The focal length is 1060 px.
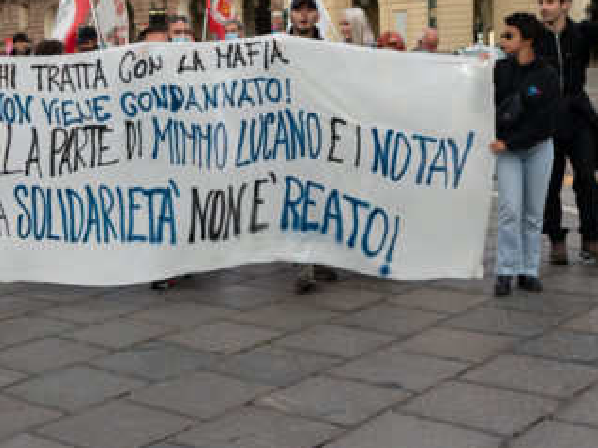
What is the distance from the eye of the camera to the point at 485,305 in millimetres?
5731

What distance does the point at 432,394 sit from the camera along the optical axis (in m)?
4.29

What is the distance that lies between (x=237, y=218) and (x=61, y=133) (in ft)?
3.90

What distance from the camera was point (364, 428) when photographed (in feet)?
12.8

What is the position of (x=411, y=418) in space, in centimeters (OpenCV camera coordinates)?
(41, 72, 402)

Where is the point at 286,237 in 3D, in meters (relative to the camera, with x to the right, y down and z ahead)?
(-0.08, 0.08, 6.21)

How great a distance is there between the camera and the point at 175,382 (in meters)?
4.49

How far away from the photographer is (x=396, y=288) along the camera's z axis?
617cm

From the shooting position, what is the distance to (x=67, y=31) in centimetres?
982

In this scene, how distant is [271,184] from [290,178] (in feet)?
0.38

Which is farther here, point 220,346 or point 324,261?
point 324,261

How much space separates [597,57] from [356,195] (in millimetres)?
47979

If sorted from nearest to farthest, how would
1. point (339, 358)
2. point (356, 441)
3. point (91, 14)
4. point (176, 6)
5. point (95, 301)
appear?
1. point (356, 441)
2. point (339, 358)
3. point (95, 301)
4. point (91, 14)
5. point (176, 6)

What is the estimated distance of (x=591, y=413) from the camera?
406 cm

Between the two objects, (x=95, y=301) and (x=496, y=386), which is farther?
(x=95, y=301)

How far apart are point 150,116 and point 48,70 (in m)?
0.70

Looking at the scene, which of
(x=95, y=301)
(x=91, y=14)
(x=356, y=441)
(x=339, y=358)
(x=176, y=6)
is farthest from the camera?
(x=176, y=6)

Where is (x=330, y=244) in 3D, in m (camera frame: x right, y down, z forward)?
(0.17, 0.12, 6.19)

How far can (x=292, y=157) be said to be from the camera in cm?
619

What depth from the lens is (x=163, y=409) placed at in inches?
163

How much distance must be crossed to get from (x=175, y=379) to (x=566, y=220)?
4548 millimetres

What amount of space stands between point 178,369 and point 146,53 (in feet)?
7.45

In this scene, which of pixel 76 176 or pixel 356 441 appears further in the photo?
pixel 76 176
